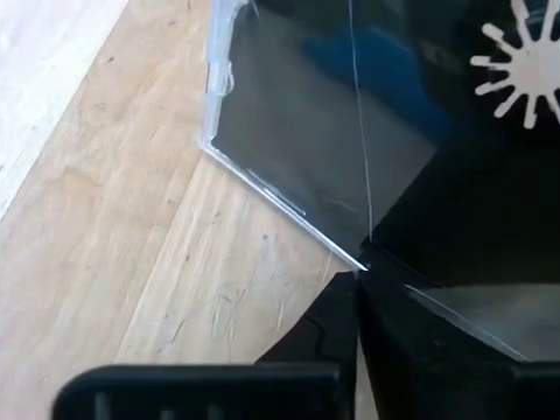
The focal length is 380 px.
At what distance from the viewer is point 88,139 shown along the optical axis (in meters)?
0.13

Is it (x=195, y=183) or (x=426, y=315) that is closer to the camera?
(x=426, y=315)

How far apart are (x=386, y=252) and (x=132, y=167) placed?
0.08 m

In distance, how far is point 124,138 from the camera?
127 millimetres

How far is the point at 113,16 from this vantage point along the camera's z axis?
141 millimetres

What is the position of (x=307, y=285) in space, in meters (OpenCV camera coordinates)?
(0.008, 0.022, 0.112)

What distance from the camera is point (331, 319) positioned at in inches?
2.88

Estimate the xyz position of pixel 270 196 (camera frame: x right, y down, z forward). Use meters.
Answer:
(-0.003, -0.004, 0.117)

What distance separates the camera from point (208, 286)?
0.373 ft

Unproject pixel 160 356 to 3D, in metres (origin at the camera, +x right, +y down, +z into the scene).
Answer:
(-0.033, 0.041, 0.108)

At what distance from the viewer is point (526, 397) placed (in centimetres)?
3.3

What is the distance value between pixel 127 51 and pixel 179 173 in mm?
50

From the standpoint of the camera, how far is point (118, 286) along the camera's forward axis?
11.4 centimetres

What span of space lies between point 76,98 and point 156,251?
0.196 ft

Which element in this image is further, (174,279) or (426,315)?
(174,279)

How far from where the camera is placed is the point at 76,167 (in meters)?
0.12

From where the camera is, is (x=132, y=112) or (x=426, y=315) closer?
(x=426, y=315)

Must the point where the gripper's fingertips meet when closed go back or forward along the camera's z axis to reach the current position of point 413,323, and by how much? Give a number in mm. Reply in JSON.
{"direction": "back", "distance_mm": 39}

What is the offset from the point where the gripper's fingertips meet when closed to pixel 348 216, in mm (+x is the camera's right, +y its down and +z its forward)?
(-1, -18, 1)

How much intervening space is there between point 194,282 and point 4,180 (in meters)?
0.07

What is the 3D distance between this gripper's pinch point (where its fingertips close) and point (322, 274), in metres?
0.01

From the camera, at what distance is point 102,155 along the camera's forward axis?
0.13 metres

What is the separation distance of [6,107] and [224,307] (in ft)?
0.31
